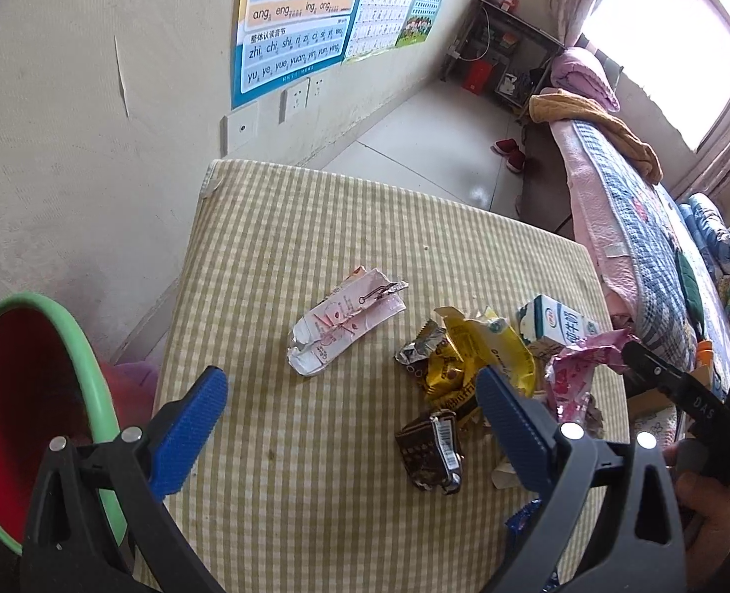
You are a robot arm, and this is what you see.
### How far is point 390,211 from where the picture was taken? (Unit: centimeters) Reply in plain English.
Approximately 31.8 cm.

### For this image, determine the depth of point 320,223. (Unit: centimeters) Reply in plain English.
It's about 28.6 cm away.

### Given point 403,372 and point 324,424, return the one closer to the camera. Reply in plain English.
It looks like point 324,424 is nearer.

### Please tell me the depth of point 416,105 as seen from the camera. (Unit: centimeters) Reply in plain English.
About 138.8 cm from the camera.

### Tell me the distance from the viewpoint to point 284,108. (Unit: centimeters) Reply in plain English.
Point 284,108 sits about 56.4 cm away.

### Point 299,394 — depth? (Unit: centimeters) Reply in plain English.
About 21.2 cm from the camera.

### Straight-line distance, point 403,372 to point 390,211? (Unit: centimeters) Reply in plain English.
About 16.9 cm, straight-line.

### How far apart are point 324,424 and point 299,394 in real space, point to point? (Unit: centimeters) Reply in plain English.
approx 2.9 cm

